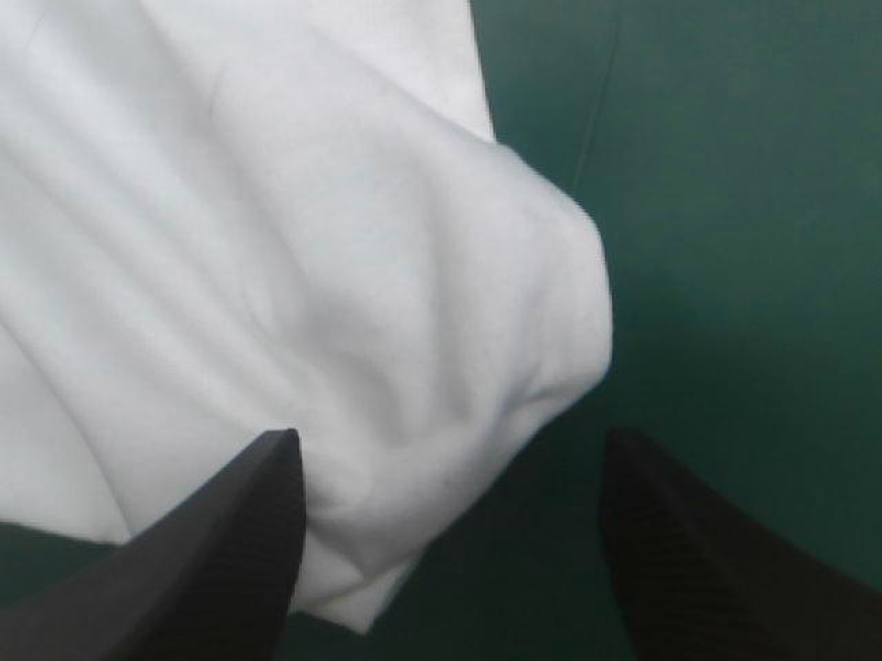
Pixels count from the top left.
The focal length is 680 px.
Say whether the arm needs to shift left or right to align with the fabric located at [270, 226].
left
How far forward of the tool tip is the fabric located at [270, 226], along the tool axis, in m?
0.021 m
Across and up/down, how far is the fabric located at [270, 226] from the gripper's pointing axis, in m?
0.033 m to the left; 0.041 m up
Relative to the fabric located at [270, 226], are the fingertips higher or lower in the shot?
lower
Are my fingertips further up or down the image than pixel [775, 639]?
up
